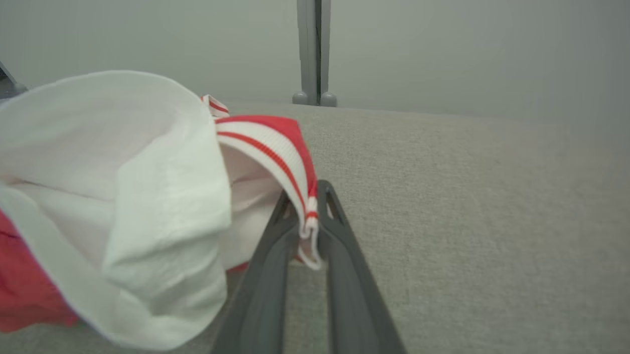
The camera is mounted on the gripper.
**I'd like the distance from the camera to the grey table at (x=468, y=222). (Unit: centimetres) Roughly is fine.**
17 centimetres.

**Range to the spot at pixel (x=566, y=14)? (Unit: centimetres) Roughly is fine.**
I'd say 39 centimetres.

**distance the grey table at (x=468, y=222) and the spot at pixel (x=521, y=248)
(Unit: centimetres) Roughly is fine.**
Roughly 3 centimetres in a straight line.

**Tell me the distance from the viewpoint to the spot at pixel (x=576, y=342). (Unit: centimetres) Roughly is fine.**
Estimated at 12 centimetres.

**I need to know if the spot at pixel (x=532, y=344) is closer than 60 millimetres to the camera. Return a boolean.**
false

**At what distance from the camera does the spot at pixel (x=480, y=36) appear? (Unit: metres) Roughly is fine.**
0.44 metres.

